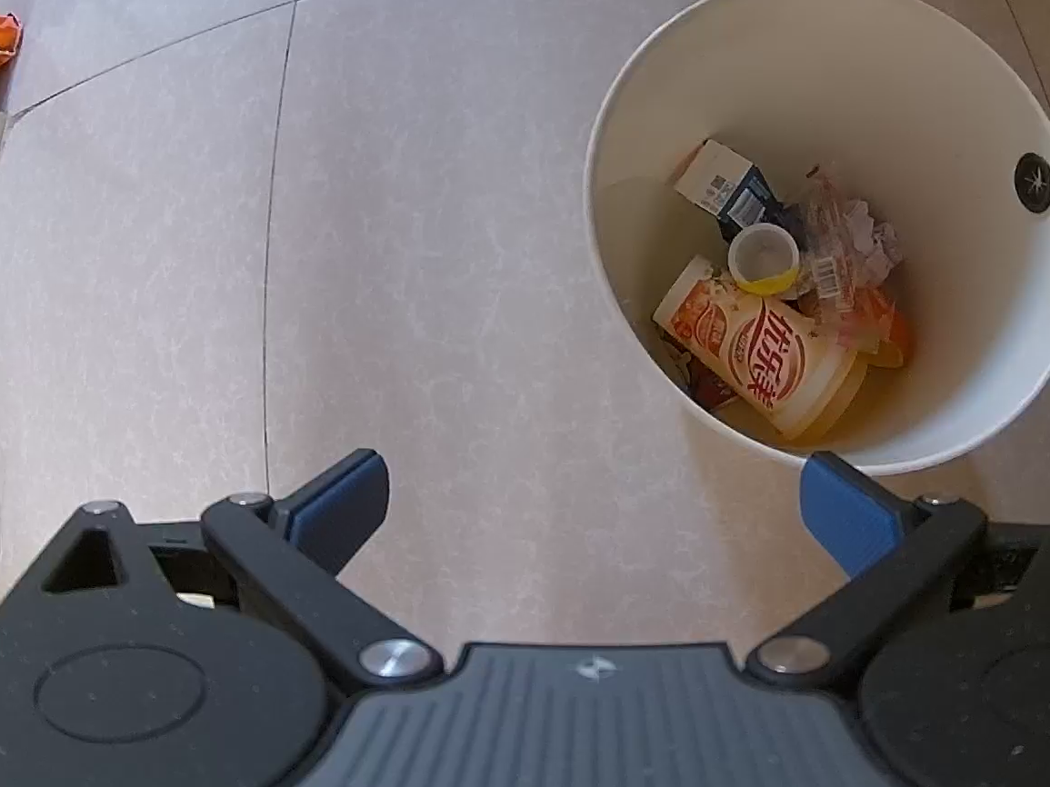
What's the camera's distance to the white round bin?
Estimated at 305 millimeters.

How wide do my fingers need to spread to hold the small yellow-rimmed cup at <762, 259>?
Just about 48 millimeters.

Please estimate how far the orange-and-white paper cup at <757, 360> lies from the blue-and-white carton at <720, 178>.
I'd say 117 millimeters.

